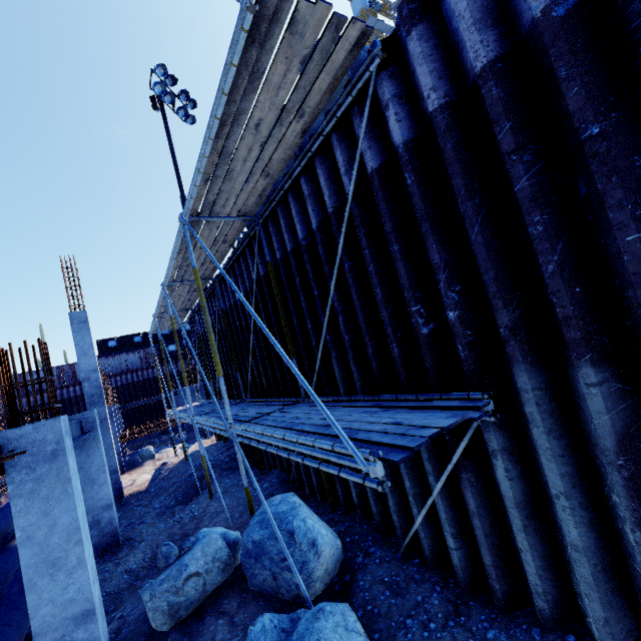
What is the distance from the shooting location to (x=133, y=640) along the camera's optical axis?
15.9ft

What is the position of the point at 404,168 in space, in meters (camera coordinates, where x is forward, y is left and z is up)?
(3.64, -0.95, 1.72)

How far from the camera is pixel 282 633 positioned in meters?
3.66

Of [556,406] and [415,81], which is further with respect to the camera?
[415,81]

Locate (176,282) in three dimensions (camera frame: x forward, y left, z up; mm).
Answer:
(9531, 4274, 1117)

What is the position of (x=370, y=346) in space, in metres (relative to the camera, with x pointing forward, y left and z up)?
(4.66, -0.72, -0.37)

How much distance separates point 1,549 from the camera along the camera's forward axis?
8172 mm

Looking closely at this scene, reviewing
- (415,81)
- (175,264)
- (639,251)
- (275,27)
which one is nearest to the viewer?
(639,251)

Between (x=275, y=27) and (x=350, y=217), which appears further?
(x=350, y=217)

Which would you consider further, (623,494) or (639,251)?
(623,494)

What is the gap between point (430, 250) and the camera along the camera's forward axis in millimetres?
3541

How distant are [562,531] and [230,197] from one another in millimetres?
6339

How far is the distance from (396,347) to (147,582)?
6686 mm

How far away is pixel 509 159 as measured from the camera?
8.97 ft

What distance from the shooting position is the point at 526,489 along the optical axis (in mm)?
3201

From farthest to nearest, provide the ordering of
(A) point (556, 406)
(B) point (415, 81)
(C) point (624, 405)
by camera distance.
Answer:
1. (B) point (415, 81)
2. (A) point (556, 406)
3. (C) point (624, 405)

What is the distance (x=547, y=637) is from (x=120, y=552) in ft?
29.1

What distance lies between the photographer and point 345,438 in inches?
99.9

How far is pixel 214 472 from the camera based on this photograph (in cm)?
1073

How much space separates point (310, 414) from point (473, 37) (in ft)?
15.1

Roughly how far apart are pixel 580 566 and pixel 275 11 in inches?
224

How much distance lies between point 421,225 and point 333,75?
2066 millimetres

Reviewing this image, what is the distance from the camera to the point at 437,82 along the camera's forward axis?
10.4ft
